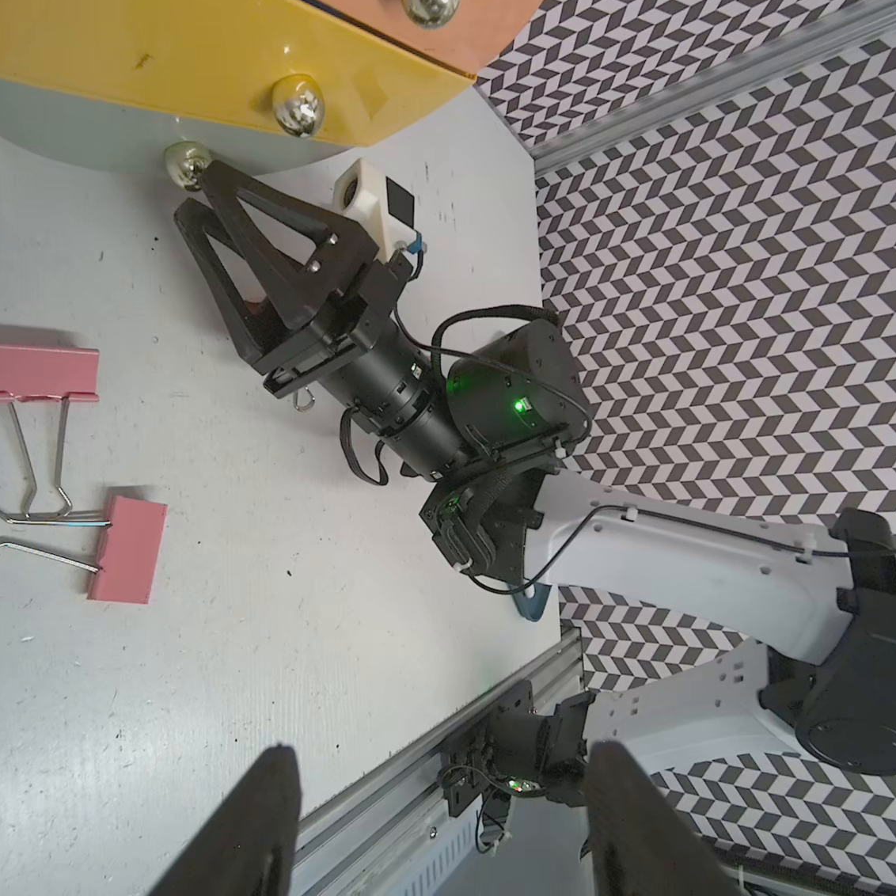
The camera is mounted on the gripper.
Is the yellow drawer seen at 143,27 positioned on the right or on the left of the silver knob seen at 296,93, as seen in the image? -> left
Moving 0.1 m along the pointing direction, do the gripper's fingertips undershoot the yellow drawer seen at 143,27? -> Yes.
